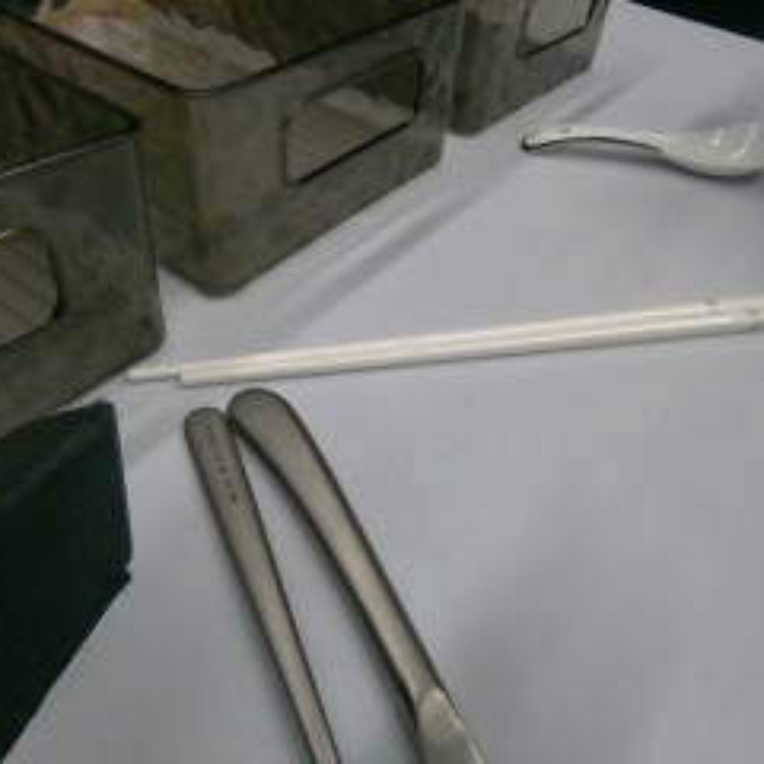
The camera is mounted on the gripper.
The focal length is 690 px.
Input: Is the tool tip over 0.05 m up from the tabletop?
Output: yep
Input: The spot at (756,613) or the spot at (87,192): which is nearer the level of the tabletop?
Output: the spot at (756,613)
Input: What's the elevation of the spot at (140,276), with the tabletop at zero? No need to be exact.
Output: 0.03 m
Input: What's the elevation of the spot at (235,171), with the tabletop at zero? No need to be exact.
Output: 0.05 m
